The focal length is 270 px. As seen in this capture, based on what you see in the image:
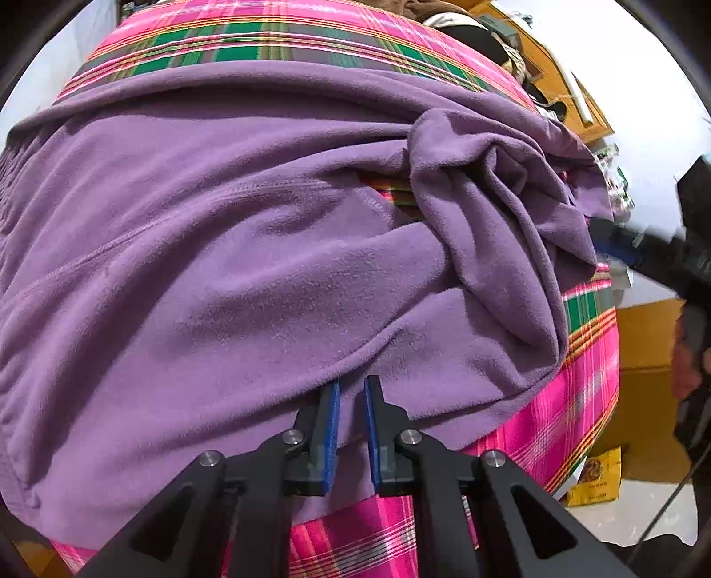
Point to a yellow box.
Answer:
[596, 482]

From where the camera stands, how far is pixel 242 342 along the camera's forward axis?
118 mm

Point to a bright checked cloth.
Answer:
[249,42]

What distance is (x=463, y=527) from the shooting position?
0.139ft

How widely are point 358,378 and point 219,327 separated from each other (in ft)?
0.230

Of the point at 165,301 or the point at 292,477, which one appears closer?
the point at 292,477

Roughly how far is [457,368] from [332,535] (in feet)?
0.406

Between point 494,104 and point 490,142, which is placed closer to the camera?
point 490,142

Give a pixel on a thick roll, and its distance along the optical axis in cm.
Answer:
[484, 222], 13.7 cm

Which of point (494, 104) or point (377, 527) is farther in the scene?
point (494, 104)

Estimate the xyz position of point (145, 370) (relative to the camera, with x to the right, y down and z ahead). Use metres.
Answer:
(-0.100, 0.028, 0.102)

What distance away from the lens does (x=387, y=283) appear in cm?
13.5

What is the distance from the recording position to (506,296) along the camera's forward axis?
13.5cm

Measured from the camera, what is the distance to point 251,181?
122 millimetres

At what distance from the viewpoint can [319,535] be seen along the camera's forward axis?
11.7 cm

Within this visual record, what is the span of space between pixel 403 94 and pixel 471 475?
21.0 centimetres

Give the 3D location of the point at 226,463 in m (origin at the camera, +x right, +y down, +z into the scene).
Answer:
(-0.037, 0.045, 0.066)

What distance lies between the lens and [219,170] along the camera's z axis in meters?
0.117

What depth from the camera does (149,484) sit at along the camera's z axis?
8.9cm

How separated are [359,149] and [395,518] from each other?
22.8 centimetres
